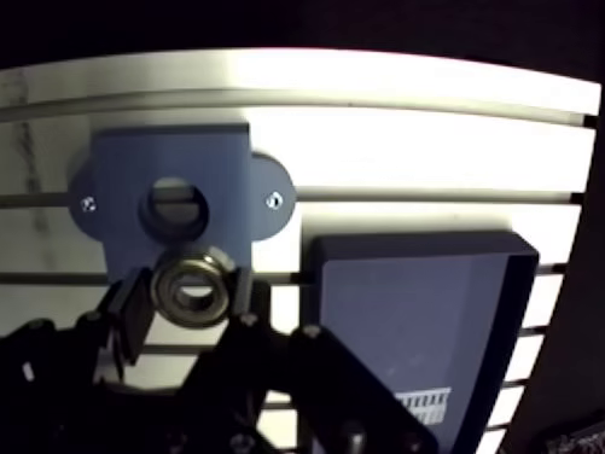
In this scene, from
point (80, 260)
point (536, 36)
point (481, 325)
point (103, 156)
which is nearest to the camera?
point (103, 156)

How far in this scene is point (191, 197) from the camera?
0.237 m

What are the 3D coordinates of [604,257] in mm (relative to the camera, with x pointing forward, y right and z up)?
(1457, 1129, -106)

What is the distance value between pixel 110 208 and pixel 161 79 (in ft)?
0.221

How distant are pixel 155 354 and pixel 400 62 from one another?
8.75 inches

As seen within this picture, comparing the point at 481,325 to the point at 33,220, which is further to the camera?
the point at 481,325

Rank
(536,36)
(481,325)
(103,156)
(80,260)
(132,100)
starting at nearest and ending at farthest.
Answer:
1. (103,156)
2. (132,100)
3. (80,260)
4. (481,325)
5. (536,36)

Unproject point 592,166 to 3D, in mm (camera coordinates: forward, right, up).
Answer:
(1308, 963, 206)

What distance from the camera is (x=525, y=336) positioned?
29.9 cm

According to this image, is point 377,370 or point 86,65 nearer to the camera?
point 86,65

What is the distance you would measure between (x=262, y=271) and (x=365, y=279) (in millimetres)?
57

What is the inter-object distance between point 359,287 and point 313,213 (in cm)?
5.1

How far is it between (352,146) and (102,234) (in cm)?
13.2

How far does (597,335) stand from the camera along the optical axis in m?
1.609

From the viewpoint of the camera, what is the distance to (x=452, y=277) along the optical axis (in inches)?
10.31

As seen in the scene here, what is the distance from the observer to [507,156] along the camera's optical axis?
0.243 meters

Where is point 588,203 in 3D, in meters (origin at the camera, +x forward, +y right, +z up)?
(1.358, 0.976, 0.086)

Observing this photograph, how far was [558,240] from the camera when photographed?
0.879 ft

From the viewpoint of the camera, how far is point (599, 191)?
1348 mm

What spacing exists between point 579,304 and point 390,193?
1655mm

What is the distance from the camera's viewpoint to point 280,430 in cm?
30.6

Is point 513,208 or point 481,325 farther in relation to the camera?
point 481,325

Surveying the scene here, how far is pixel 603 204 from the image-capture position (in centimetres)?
136.9
